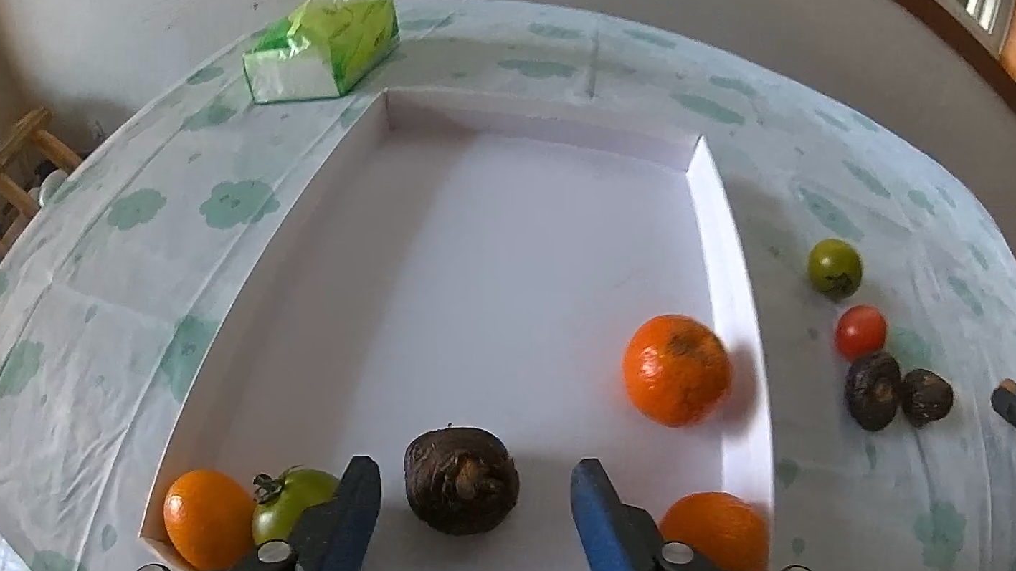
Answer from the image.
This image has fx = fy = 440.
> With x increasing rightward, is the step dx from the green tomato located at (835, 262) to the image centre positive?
No.
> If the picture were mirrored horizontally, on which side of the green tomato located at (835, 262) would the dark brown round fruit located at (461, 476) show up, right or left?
Right.
